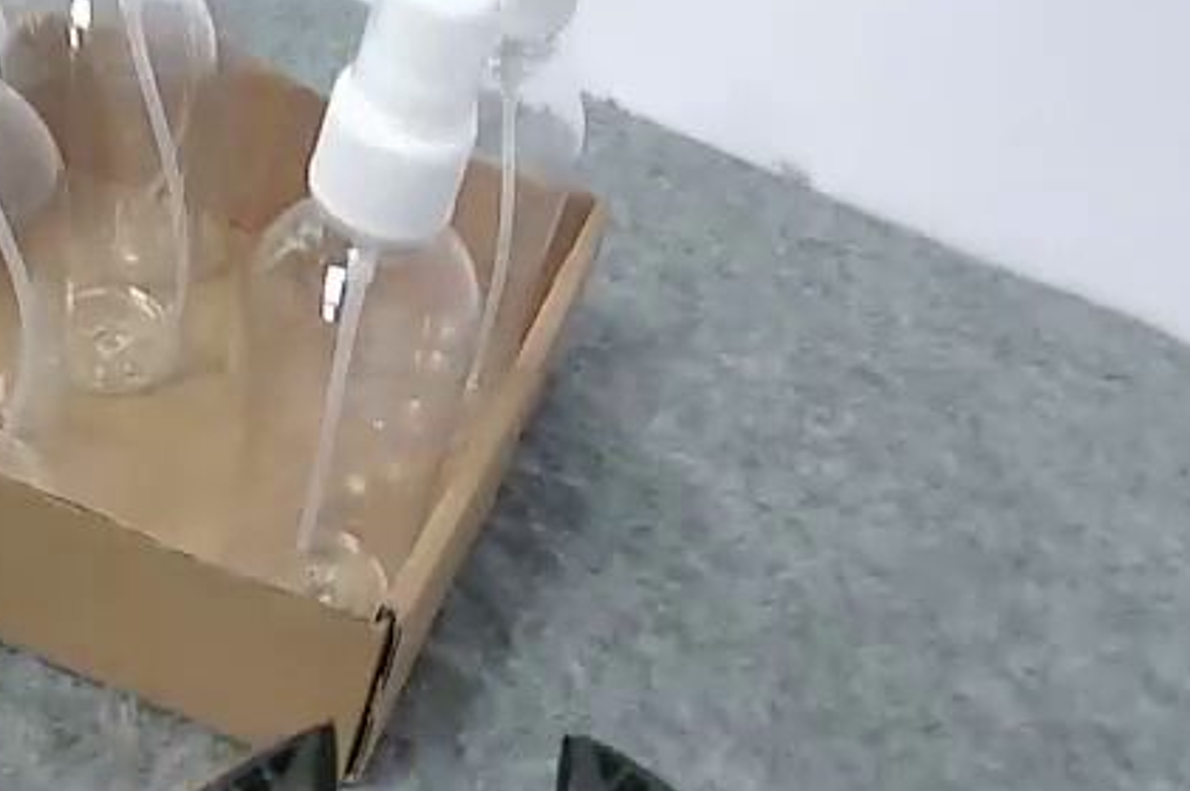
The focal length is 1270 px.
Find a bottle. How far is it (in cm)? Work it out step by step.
Position in the image: (363, 295)
Opposite edges: (254, 265), (474, 278)
Span in the image = sqrt((474 - 254)^2 + (278 - 265)^2) = 220 px
Actual span: about 3.6 cm
Depth = focal length * actual span / span in the image = 1270 * 3.6 / 220 = 20.8 cm
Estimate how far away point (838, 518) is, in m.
0.313
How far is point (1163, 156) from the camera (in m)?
0.399
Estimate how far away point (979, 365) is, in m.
0.365
